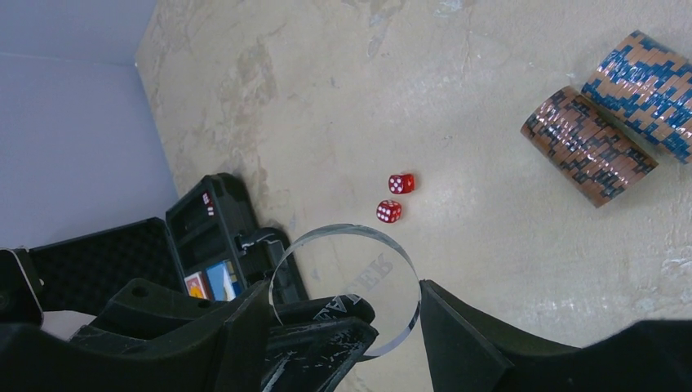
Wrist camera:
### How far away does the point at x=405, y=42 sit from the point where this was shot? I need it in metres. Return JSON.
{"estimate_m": 0.311}

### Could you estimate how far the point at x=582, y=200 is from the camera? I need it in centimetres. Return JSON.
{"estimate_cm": 24.4}

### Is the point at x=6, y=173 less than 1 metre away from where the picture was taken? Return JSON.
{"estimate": true}

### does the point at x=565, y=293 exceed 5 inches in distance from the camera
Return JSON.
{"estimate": true}

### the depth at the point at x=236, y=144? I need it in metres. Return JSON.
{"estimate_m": 0.525}

